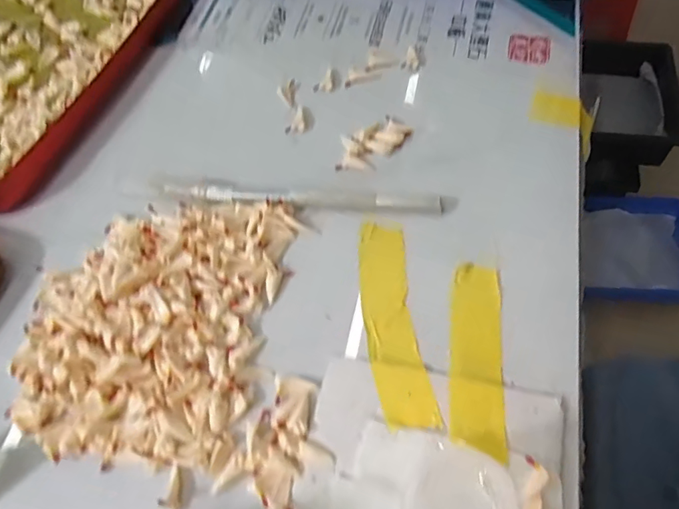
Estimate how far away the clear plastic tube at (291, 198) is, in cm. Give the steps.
Opposite edges: (158, 191), (453, 207)
Physical span ≈ 13.7 cm
Span in the image = √((453 - 158)² + (207 - 191)²) = 295 px
Focal length ≈ 490 px
Distance = focal length × physical span / span in the image = 490 × 13.7 / 295 = 22.8 cm
